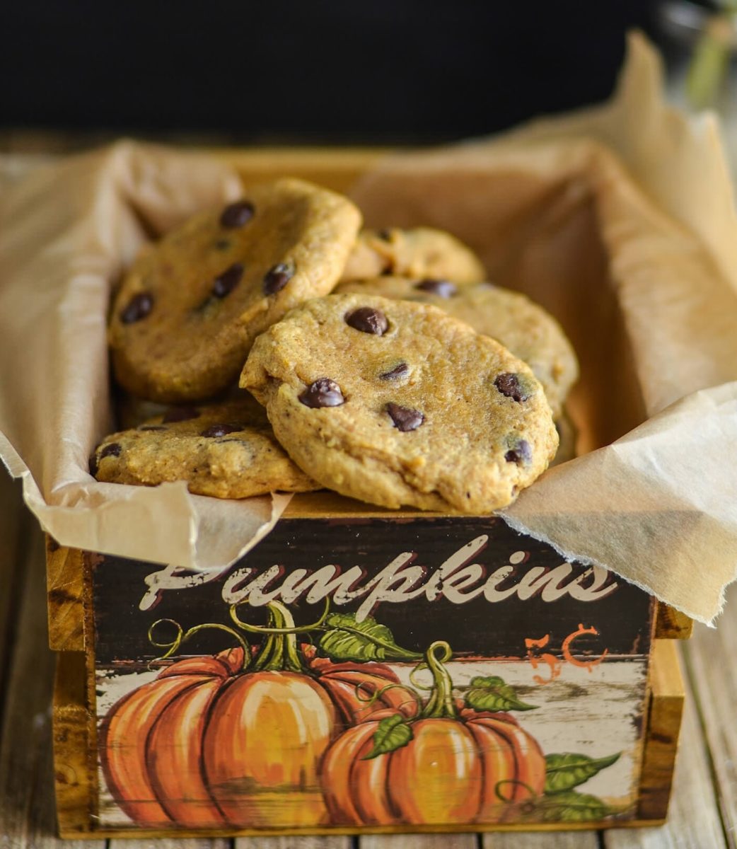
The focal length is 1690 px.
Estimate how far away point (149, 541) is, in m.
0.365
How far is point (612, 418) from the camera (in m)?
0.463
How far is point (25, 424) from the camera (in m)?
0.408
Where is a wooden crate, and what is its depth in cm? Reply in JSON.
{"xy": [317, 721], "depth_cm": 40.0}
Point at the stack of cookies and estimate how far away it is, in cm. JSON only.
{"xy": [331, 362], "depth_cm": 39.3}
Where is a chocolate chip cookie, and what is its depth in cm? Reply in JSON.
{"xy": [402, 403], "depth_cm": 38.8}
